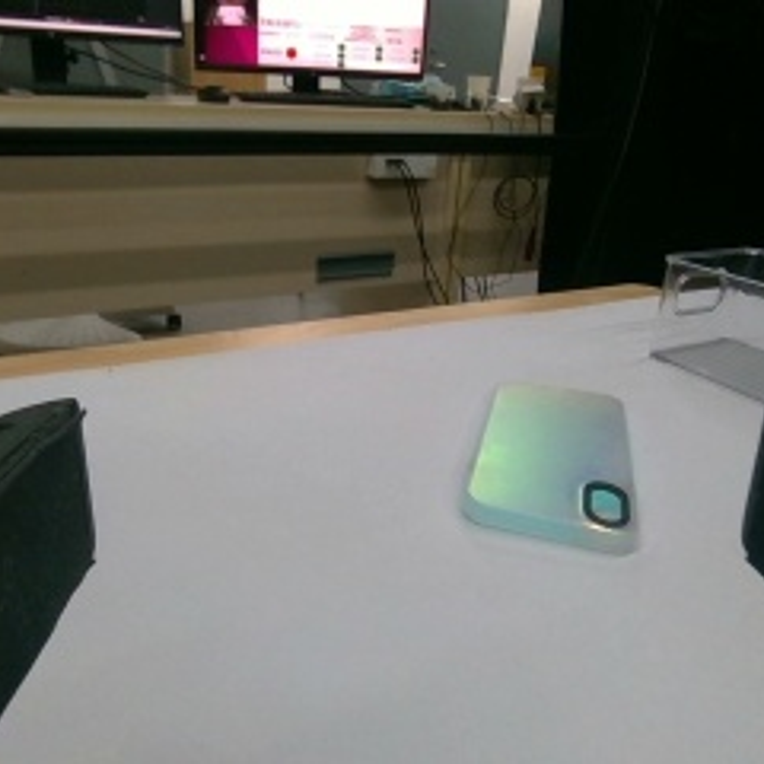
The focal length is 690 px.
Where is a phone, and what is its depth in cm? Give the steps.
Position in the image: (549, 485)
Opposite edges: (482, 446), (631, 479)
Apparent span = √((631 − 482)² + (479 − 446)²) = 153 px
Physical span ≈ 7.0 cm
Depth = focal length × physical span ÷ apparent span = 690 × 7.0 ÷ 153 = 31.6 cm
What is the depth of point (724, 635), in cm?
24.2
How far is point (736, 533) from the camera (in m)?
0.301
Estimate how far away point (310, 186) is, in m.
1.559
